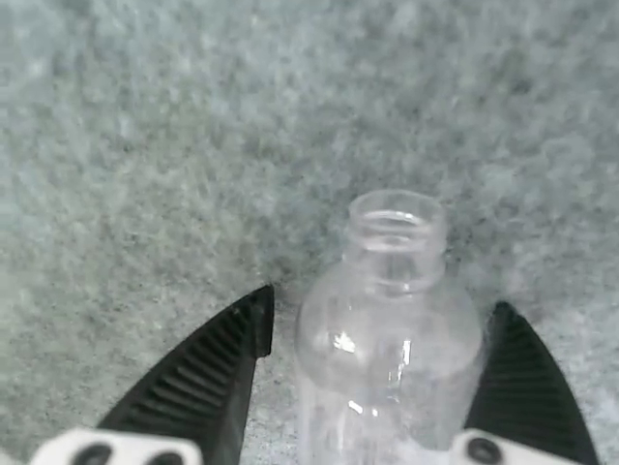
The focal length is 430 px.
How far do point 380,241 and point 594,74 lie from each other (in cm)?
5.4

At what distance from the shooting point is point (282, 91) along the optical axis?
9.4cm

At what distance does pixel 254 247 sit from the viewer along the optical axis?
4.45 inches

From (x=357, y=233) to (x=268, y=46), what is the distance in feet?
0.15

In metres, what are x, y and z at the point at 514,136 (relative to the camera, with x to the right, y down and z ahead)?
(0.042, -0.021, 0.094)

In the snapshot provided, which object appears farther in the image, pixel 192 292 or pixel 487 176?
pixel 192 292

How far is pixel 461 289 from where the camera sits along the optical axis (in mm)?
109

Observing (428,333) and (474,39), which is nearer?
(474,39)

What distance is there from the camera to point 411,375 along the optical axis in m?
0.11

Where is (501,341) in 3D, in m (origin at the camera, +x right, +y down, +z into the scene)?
(0.041, 0.024, 0.099)

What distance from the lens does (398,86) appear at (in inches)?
3.58

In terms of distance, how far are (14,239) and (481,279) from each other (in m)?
0.12

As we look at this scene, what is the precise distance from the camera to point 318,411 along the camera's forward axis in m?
0.12

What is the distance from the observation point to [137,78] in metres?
0.10

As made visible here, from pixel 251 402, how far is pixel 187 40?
0.11 meters

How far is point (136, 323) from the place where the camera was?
0.13 metres

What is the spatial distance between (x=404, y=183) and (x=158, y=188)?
0.197 feet

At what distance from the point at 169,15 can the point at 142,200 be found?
0.04 metres

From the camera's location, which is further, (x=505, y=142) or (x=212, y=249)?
(x=212, y=249)

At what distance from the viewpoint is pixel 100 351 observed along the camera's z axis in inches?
5.35

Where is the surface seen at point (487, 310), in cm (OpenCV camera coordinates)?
(4.3, 2.0, 11.1)
